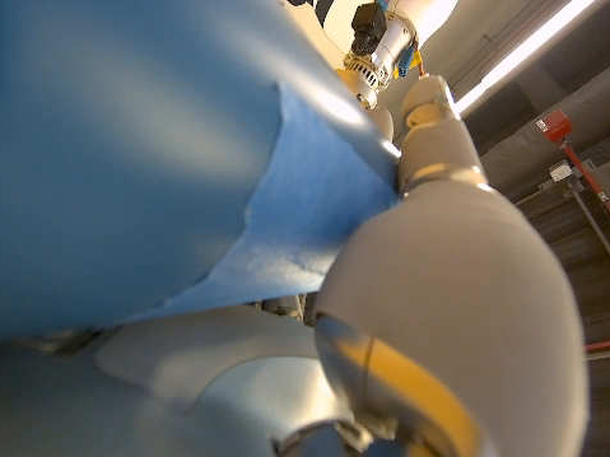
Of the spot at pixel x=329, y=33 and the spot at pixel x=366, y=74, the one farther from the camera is the spot at pixel x=329, y=33.
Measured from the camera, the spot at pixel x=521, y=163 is 7.9 feet away.
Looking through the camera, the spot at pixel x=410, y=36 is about 1.1 feet away.
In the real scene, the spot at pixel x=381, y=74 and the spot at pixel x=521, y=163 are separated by 8.8 feet, point to point.
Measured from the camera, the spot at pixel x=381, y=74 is 1.1 feet away.
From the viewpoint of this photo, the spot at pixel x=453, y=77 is 12.2 feet away.
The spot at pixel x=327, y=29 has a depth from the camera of 11.5 feet.
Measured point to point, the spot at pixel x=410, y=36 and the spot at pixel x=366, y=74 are 0.2 feet apart.
